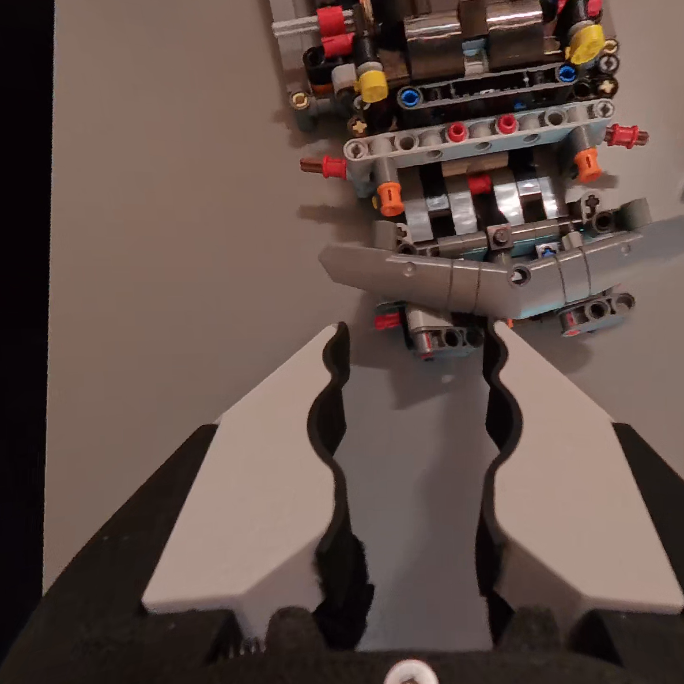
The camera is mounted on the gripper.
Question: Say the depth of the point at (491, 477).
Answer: about 7.6 centimeters

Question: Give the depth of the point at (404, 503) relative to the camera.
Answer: about 15.7 centimeters

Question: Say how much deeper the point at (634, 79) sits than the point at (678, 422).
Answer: about 2.3 centimeters

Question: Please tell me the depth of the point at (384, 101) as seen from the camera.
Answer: about 14.8 centimeters

